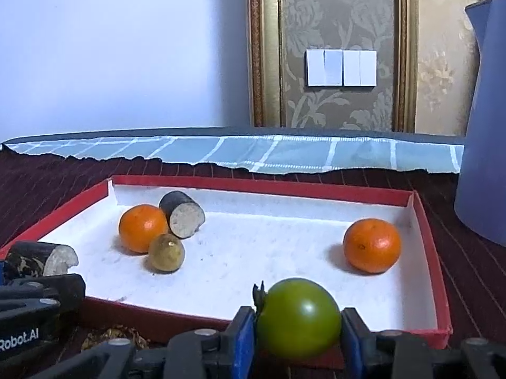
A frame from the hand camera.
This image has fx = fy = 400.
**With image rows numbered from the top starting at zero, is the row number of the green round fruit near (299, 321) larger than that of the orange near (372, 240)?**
Yes

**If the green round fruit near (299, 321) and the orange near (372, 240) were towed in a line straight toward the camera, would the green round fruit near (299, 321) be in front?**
Yes

